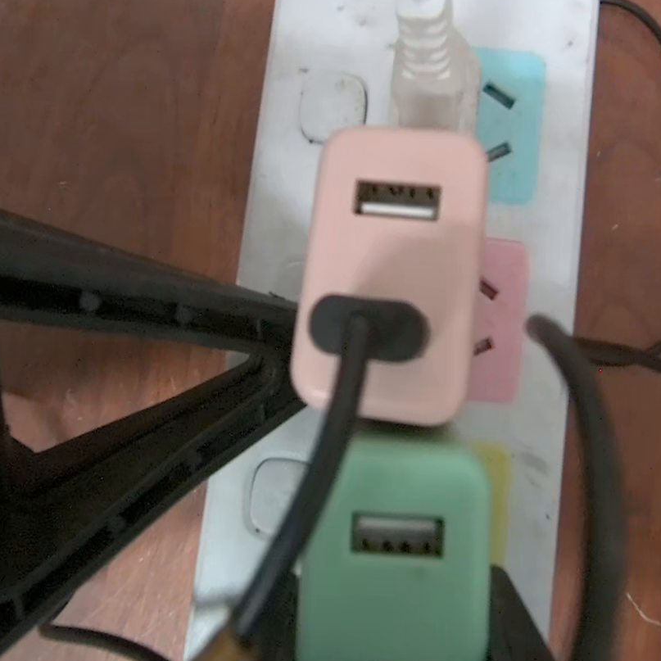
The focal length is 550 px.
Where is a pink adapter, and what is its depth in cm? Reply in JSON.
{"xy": [400, 181], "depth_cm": 7.9}
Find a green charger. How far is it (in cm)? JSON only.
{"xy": [395, 573], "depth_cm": 7.2}
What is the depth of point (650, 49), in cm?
16.1
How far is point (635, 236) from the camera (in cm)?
15.5
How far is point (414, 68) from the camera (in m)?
0.105
